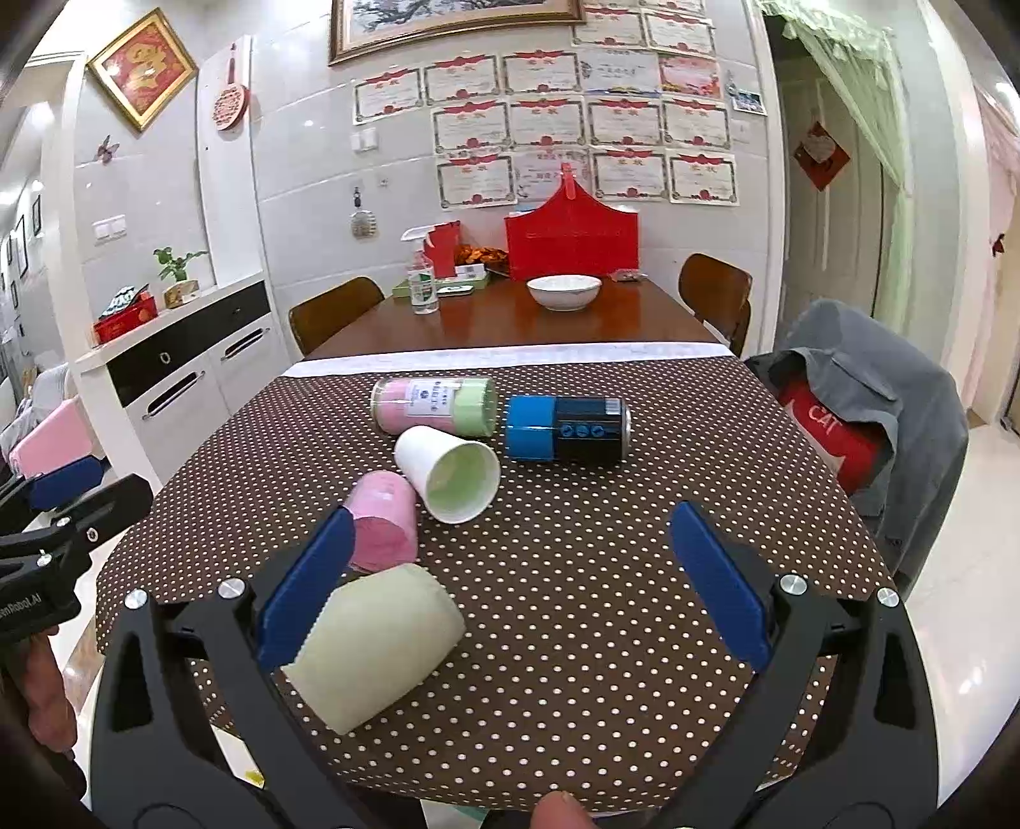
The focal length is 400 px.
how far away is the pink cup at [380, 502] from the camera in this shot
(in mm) Roughly 276 millimetres.
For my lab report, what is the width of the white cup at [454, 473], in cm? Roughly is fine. About 10 centimetres, judging by the image.
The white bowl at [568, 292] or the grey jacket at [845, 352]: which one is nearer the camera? That would be the grey jacket.
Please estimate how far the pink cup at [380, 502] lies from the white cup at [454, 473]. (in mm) Just about 84 millimetres.
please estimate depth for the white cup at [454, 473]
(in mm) Maybe 346 millimetres.
